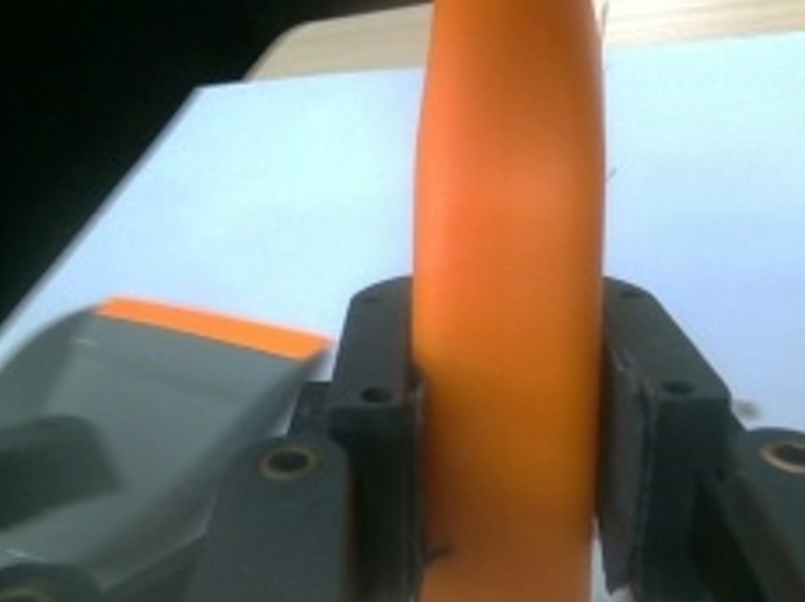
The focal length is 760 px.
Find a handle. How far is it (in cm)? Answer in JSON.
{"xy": [509, 400], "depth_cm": 8.3}
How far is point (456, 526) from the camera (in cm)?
8.5
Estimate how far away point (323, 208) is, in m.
0.395
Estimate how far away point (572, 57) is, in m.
0.080
